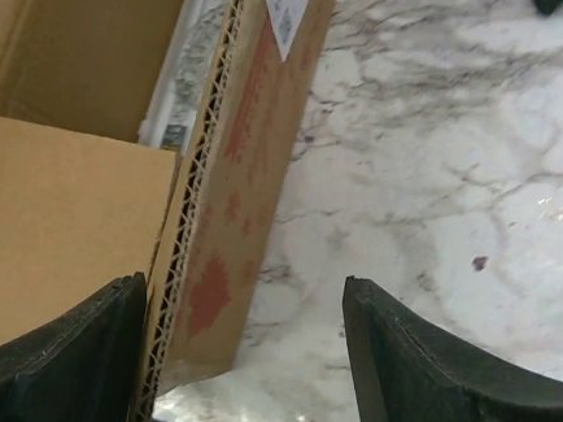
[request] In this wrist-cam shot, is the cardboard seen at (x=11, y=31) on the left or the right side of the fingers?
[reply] left
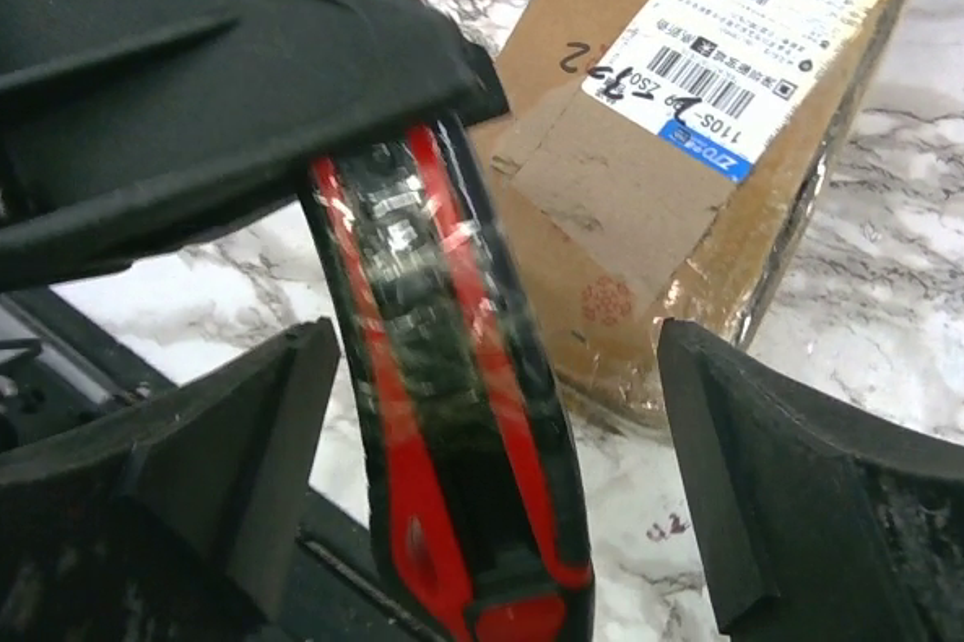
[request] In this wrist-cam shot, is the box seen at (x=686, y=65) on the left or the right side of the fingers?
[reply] right
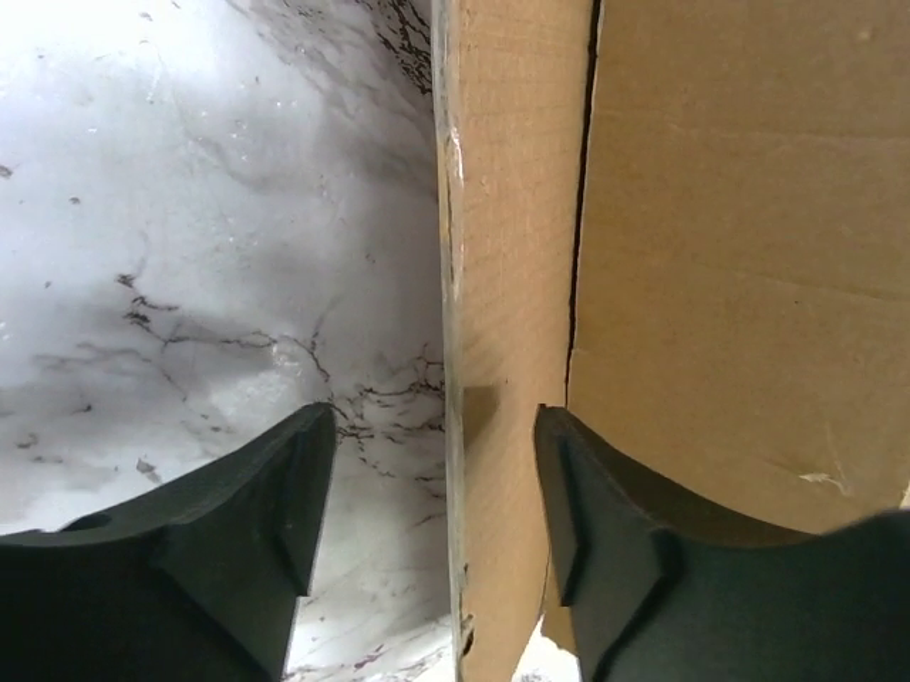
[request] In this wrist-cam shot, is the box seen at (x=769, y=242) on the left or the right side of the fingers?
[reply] right
